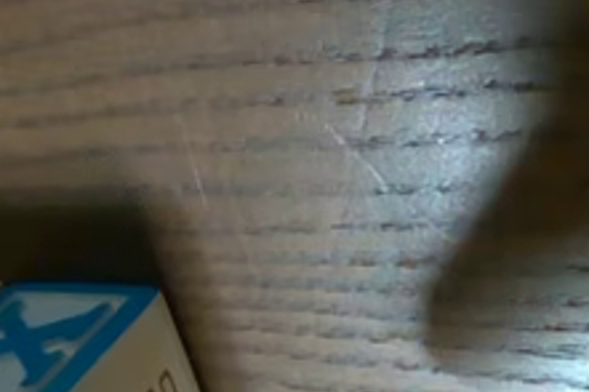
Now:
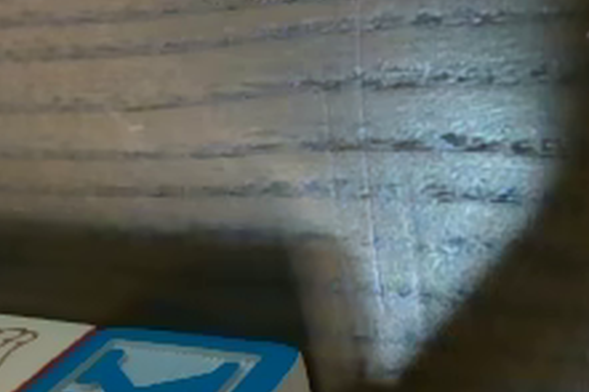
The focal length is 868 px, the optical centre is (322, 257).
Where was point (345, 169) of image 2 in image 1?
[159, 90]
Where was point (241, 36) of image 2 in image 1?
out of view
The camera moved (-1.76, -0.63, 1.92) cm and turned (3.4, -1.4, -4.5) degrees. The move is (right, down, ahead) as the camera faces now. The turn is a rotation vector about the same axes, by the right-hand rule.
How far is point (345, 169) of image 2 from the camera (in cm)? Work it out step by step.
In image 1: (159, 90)
Lens distortion: small
With the camera's turn undone = (159, 90) rotated by (-3.4, 1.4, 4.5) degrees = (194, 132)
Disparity in x = 194 - 345 = -151 px
Pixels from centre = 194 - 322 = -128 px
Depth = (focal length · move right - pixels from centre · move ahead) / disparity = (868 · (-1.76) - (-128) · 1.92) / (-151) = (-1527.68 - (-245.76)) / (-151) = -1281.92 / (-151) = 8.5 cm
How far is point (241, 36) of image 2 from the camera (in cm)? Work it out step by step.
In image 1: out of view, so can't triangulate
Depth ≈ 8.2 cm
